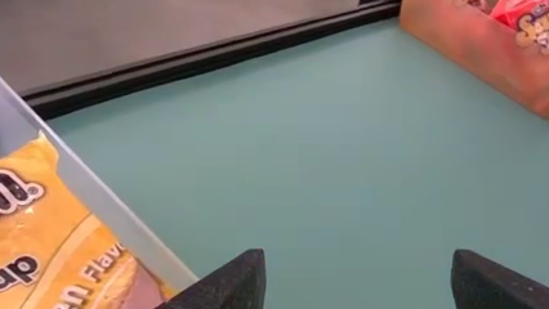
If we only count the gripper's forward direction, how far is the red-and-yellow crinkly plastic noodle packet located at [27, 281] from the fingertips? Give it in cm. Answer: Approximately 1.5 cm.
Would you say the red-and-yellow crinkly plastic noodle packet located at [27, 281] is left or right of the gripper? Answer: Left.
